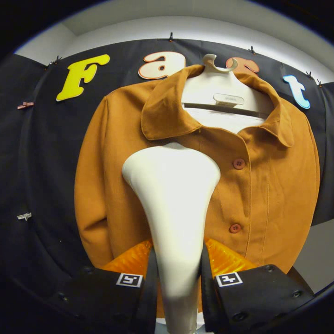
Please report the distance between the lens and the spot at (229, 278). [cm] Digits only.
5.5

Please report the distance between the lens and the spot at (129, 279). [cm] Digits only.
6.0

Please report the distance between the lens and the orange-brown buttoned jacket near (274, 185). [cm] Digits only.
17.4

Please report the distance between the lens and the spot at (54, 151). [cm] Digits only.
55.7

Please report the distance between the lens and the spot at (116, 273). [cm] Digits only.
6.5

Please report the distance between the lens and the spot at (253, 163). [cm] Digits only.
17.4

